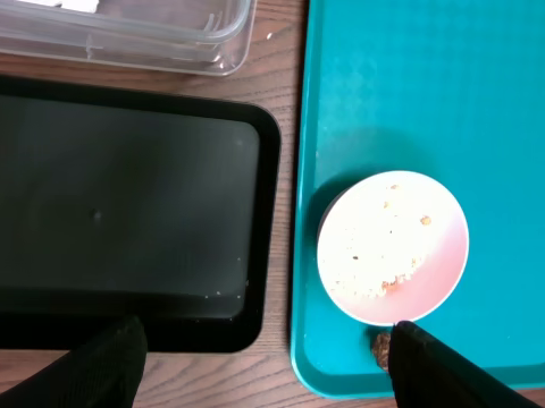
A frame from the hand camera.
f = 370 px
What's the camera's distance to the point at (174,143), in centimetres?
28.5 cm
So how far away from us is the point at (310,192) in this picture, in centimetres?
30.8 cm
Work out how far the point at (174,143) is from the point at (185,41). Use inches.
3.0 in
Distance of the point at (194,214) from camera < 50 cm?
yes
